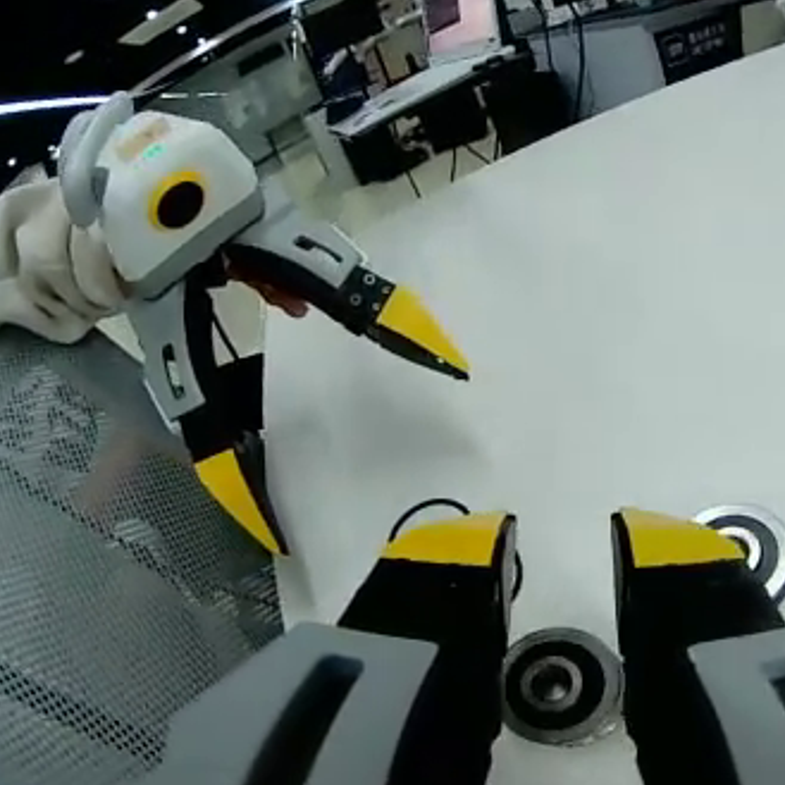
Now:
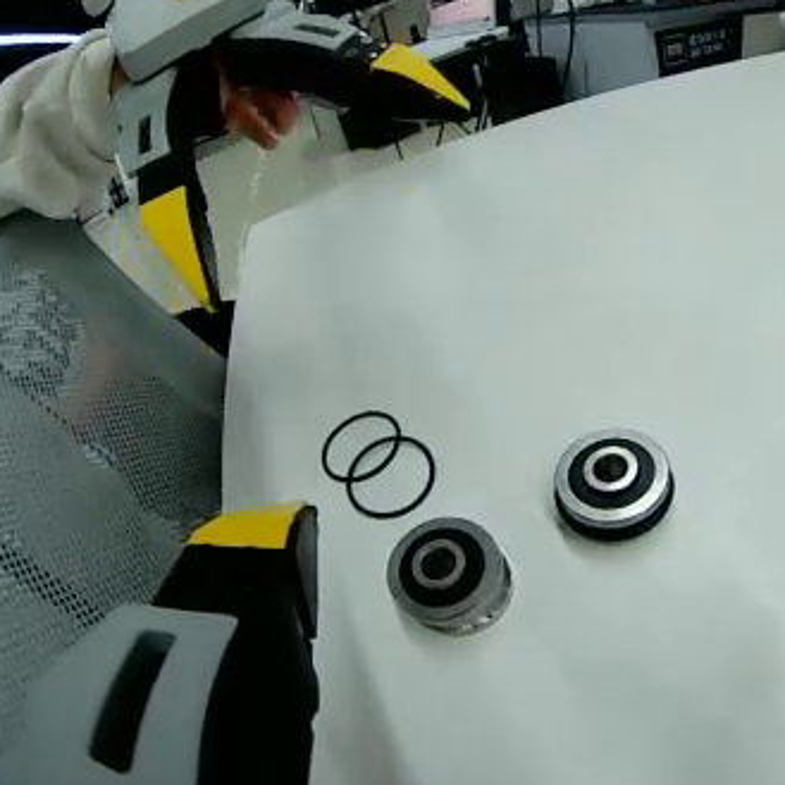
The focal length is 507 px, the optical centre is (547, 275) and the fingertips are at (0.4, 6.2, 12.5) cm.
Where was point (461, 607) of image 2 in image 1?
[582, 728]
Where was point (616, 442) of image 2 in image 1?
[732, 520]
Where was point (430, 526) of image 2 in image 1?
[534, 639]
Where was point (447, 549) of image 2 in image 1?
[559, 667]
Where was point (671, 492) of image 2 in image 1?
out of view
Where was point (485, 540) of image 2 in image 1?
[601, 652]
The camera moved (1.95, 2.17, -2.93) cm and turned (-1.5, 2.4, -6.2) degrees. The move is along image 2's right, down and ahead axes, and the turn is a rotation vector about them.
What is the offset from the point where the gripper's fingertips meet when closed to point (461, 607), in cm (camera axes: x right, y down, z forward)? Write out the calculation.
Match in image 1: (582, 728)
Lens distortion: too large to triangulate
Depth: about 13.4 cm
Right of the camera: about -2.7 cm
Down from the camera: about 10.5 cm
Offset = (right, down, depth) - fingertips = (-2.7, 10.5, 13.4) - (0.4, 6.2, 12.5) = (-3.1, 4.3, 0.9) cm
If I closed now, would that point be between the fingertips? no
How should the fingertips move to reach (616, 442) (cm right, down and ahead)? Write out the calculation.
Match in image 1: (732, 520)
Lens distortion: too large to triangulate
Depth: about 18.0 cm
Right of the camera: about 2.6 cm
Down from the camera: about 6.2 cm
Offset = (right, down, depth) - fingertips = (2.6, 6.2, 18.0) - (0.4, 6.2, 12.5) = (2.2, 0.0, 5.5) cm
If I closed now, would that point be between the fingertips? no
